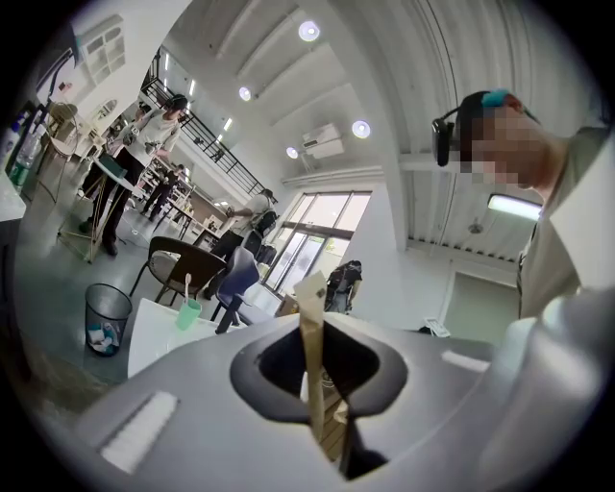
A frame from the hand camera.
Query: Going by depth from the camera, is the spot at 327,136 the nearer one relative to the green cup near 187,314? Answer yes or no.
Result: no
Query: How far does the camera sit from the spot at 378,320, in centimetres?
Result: 237.0 centimetres
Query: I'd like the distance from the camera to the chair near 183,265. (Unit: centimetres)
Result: 65.4 centimetres
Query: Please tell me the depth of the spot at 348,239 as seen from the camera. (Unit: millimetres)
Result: 3938 millimetres
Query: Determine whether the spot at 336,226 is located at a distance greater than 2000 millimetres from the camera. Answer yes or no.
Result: yes
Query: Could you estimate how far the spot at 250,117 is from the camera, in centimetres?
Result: 426.7 centimetres
